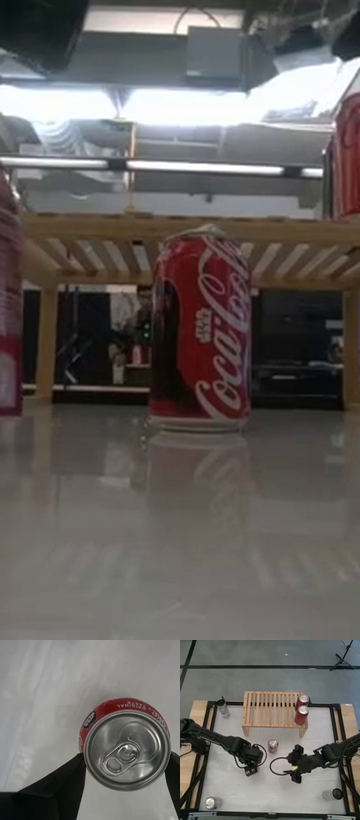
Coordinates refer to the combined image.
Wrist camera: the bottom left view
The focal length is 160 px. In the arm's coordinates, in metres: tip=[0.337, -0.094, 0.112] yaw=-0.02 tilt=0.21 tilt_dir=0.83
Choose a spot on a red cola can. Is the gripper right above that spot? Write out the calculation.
Red cola can: pixel (126, 742)
Going straight down, the gripper lands at: (121, 760)
Gap right in the image: about 0.000 m
Gap up in the image: about 0.016 m
Image right, in the arm's axes = (cos(yaw), sin(yaw)) = (cos(-0.02), sin(-0.02)) = (1.000, -0.020)
Image up, in the arm's axes = (-sin(yaw), cos(yaw)) = (0.020, 1.000)
Move = gap right * image right + gap up * image up = 0.000 * (1.000, -0.020) + 0.016 * (0.020, 1.000) = (0.000, 0.016) m
Goal = tip + move = (0.337, -0.094) + (0.000, 0.016) = (0.337, -0.078) m
Length of the move = sqrt(0.000^2 + 0.016^2) = 0.016 m
Lined up (within 0.02 m)? 0.016 < 0.02, so yes
